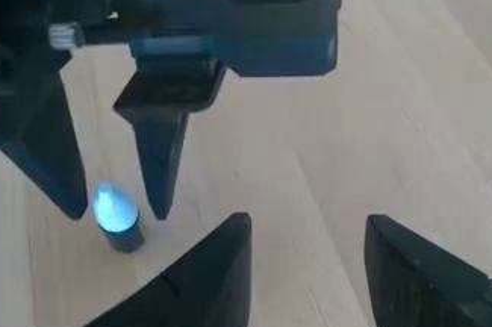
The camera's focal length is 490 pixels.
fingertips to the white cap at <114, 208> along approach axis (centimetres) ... 10
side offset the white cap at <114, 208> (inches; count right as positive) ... -3
